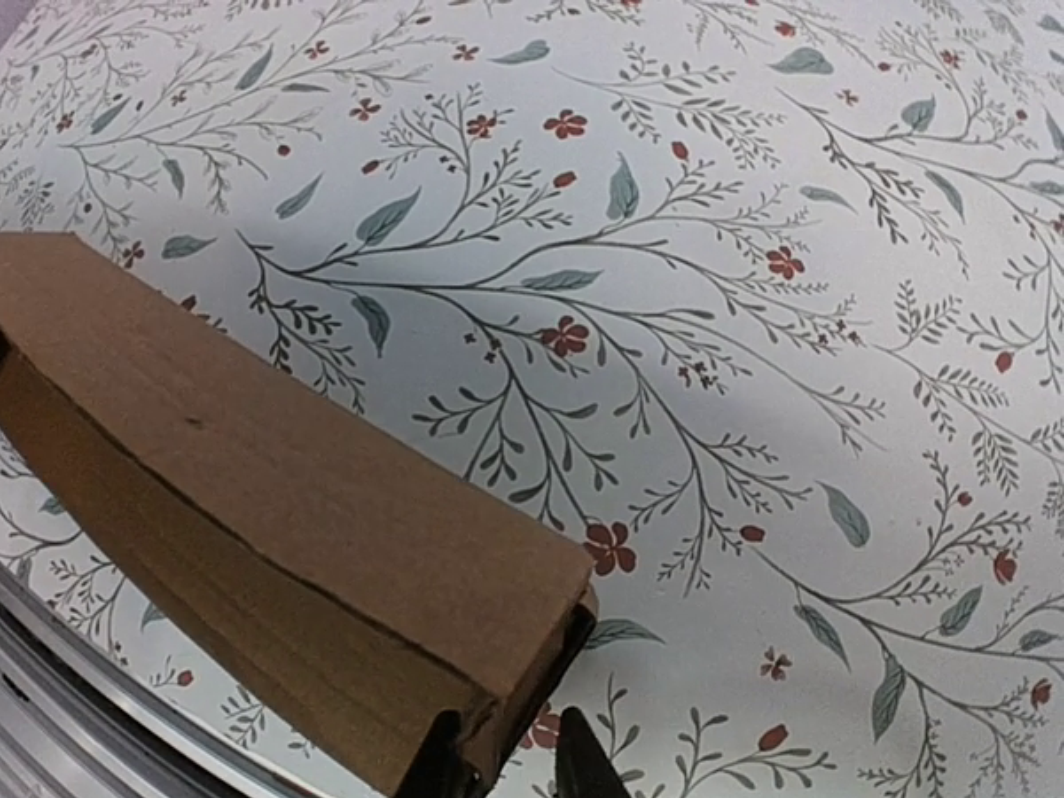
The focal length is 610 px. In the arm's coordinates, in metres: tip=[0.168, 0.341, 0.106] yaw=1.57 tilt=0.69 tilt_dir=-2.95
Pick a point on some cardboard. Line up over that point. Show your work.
Cardboard: at (376, 594)
Going straight down, the gripper lands at: (552, 655)
Gap right in the image ~ -0.008 m
Gap up in the image ~ 0.026 m
Image right, in the arm's axes = (cos(yaw), sin(yaw)) = (cos(1.57), sin(1.57)) = (0.001, 1.000)
Image up, in the arm's axes = (-sin(yaw), cos(yaw)) = (-1.000, 0.001)
Move = gap right * image right + gap up * image up = -0.008 * (0.001, 1.000) + 0.026 * (-1.000, 0.001) = (-0.026, -0.008) m
Target = tip + move = (0.168, 0.341) + (-0.026, -0.008) = (0.142, 0.333) m
Length of the move = sqrt((-0.026)**2 + (-0.008)**2) = 0.027 m
Lined up already (within 0.02 m)? 0.027 >= 0.02, so no
